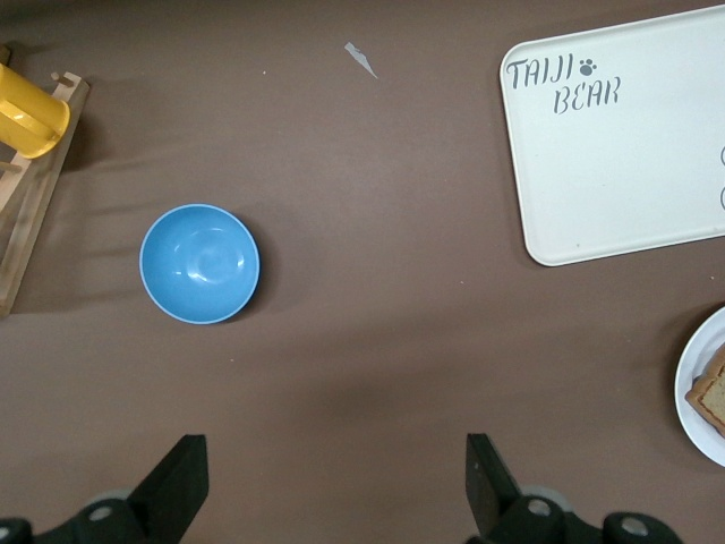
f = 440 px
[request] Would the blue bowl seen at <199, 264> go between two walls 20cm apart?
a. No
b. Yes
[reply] b.
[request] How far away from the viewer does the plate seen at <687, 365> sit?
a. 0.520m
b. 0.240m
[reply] a.
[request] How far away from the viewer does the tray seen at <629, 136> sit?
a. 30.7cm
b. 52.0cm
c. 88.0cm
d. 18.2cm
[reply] b.
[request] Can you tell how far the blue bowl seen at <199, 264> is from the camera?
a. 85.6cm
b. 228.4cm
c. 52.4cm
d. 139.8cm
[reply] c.
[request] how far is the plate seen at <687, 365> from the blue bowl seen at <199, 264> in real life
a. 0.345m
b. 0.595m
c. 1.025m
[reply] b.
